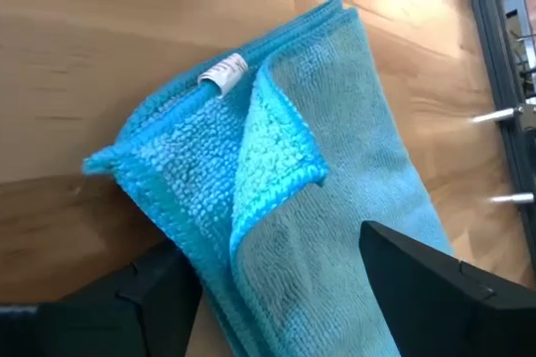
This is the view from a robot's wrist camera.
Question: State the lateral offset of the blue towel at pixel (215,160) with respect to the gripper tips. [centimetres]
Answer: Left by 2.2 cm

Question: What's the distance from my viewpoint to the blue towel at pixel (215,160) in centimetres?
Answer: 9.2 cm

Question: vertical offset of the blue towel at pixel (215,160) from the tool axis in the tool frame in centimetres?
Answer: Up by 3.0 cm

